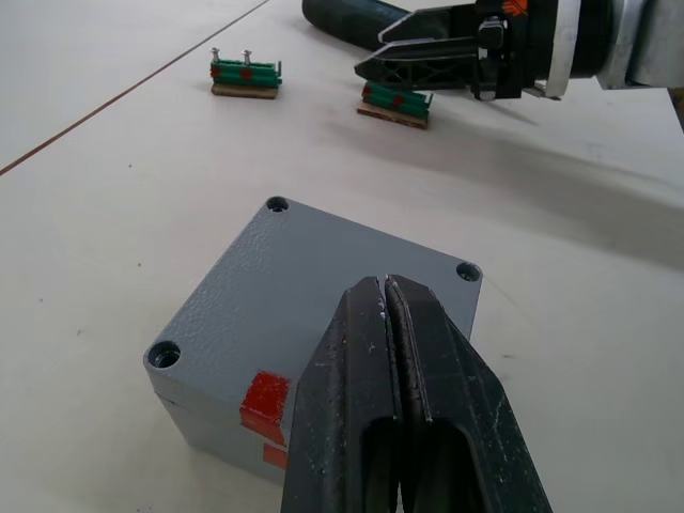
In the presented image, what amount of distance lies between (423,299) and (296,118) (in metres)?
0.229

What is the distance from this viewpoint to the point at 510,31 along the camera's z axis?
0.226 metres

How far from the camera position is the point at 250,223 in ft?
0.449

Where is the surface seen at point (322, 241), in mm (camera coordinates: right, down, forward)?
(-6, -4, 135)

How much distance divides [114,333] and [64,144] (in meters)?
0.135

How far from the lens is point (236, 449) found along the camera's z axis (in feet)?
0.396

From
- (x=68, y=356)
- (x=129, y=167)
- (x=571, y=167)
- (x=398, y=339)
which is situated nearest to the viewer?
(x=398, y=339)

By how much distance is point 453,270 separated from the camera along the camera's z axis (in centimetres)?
13.1

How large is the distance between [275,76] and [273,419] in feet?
0.822

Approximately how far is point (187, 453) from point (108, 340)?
0.055 metres

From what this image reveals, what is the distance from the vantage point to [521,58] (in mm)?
231

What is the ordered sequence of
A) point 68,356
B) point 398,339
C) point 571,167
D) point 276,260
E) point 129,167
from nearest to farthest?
1. point 398,339
2. point 276,260
3. point 68,356
4. point 129,167
5. point 571,167

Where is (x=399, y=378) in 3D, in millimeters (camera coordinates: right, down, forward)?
(9, 19, 65)

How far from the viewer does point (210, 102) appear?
27.9 centimetres

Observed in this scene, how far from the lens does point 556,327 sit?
191 mm

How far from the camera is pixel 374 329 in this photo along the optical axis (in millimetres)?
71

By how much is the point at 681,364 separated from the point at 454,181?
0.144 metres

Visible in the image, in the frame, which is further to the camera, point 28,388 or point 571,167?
point 571,167

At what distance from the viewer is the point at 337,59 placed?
1.136 feet

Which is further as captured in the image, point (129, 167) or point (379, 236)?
point (129, 167)

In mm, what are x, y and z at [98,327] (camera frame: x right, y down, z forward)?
(-94, 28, 162)

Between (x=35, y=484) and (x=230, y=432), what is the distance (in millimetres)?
68
